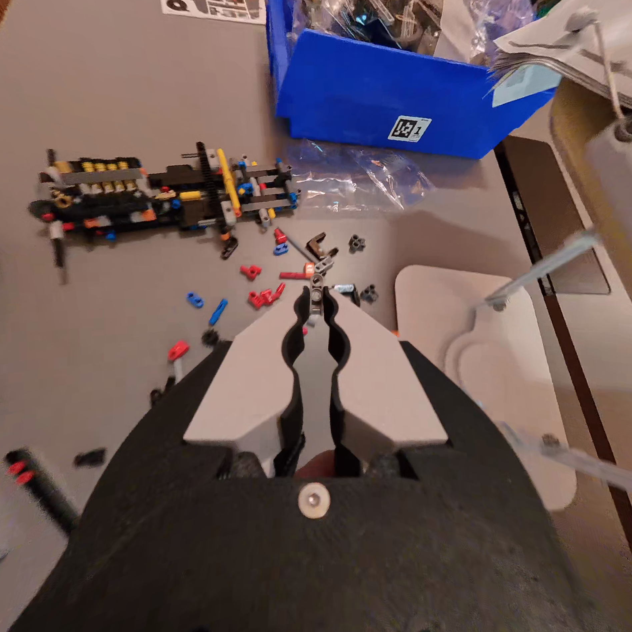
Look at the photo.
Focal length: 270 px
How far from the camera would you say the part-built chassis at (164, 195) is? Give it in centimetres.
About 23.6 cm

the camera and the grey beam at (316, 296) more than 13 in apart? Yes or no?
No

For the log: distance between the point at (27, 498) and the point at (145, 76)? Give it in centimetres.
About 39.2 cm

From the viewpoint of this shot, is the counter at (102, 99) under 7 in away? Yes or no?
No

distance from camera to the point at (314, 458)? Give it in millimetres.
About 211 mm

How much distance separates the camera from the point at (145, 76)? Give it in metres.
About 0.289 m

